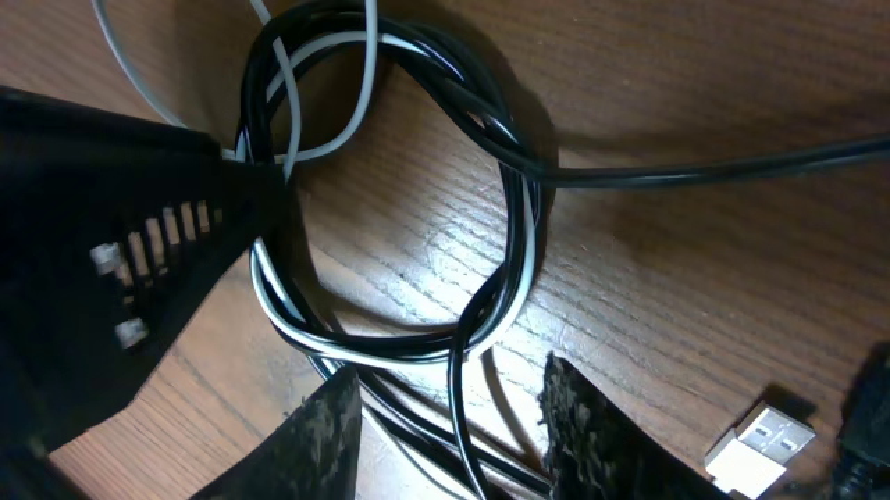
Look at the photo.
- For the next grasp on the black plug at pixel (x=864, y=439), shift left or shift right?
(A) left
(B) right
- (B)
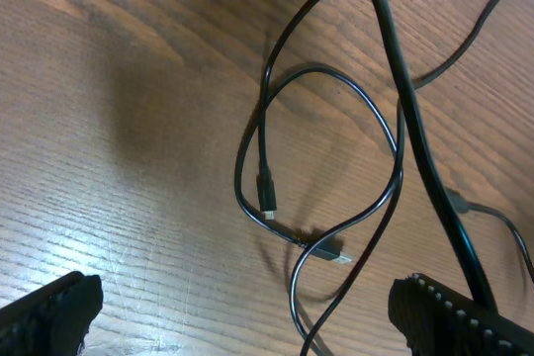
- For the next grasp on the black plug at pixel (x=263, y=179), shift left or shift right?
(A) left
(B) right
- (B)
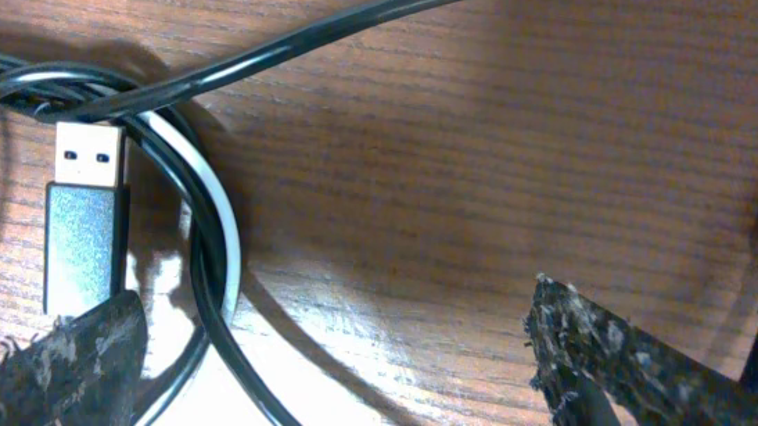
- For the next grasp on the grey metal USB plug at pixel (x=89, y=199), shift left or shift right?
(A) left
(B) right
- (A)
